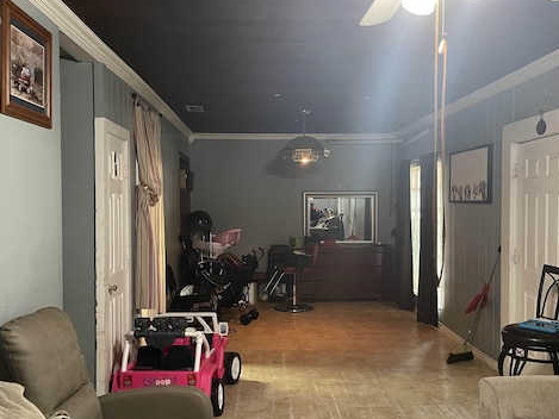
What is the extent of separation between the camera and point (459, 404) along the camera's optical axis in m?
3.86

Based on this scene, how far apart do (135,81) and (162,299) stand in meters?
1.88

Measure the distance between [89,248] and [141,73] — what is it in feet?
5.17

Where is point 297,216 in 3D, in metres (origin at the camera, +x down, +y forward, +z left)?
(0.10, 8.52, -0.27)

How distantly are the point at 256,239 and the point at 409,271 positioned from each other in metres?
2.37

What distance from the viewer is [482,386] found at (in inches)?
98.4

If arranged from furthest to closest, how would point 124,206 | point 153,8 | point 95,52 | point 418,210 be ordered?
point 418,210, point 124,206, point 95,52, point 153,8

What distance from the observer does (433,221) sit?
6158 mm

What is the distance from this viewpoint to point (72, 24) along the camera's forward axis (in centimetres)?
310

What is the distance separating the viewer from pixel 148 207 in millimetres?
4567

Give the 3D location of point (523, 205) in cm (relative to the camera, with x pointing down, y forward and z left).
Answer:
(-3, 430, -189)

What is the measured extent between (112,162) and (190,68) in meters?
0.95

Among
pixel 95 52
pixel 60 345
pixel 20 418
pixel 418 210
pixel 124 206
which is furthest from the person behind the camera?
pixel 418 210

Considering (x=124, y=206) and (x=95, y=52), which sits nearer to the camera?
(x=95, y=52)

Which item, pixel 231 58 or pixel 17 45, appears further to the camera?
pixel 231 58

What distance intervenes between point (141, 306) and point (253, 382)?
3.51ft

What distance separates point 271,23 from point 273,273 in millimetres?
5200

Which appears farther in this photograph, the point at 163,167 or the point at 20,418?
the point at 163,167

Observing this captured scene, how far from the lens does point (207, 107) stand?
6064mm

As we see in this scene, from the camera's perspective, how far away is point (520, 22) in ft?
10.1

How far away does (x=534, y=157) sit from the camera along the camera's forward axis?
413 cm

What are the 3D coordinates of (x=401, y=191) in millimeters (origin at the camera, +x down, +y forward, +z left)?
(-252, 7665, -1665)

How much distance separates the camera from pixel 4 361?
206 cm
